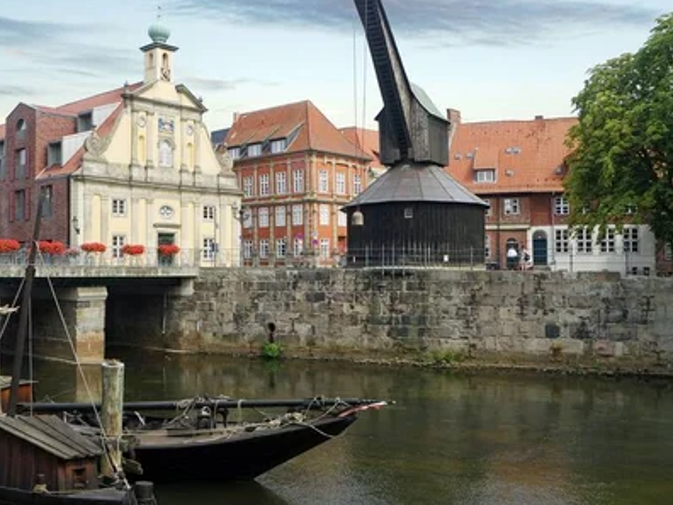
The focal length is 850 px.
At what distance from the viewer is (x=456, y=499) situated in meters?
18.3

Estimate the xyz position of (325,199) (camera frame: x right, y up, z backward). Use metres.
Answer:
(-0.89, 4.16, -67.39)

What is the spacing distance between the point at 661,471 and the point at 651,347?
49.1 feet

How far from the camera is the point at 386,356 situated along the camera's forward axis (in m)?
38.7

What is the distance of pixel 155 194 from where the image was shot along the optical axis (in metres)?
50.7

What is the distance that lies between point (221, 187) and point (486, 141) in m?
19.7

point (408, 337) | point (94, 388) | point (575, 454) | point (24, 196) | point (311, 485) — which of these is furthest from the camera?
point (24, 196)

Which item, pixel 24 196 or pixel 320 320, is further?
pixel 24 196

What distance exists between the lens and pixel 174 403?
19.9m

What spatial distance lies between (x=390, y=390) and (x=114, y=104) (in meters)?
28.3

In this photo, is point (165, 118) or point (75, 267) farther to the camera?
point (165, 118)

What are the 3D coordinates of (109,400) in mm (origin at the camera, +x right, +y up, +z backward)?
(-4730, -3088, -17530)

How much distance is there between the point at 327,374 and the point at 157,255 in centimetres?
1814

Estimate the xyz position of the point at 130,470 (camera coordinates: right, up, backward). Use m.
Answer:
(-4.27, -4.51, -17.45)

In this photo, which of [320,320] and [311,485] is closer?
[311,485]

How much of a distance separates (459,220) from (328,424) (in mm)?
24724

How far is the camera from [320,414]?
1880 cm

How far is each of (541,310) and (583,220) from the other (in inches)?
195

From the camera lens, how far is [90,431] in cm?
1803

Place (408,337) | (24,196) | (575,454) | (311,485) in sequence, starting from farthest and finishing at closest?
(24,196)
(408,337)
(575,454)
(311,485)

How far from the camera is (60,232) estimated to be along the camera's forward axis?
1861 inches

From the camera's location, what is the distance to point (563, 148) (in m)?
58.6

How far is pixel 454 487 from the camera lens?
1922 cm
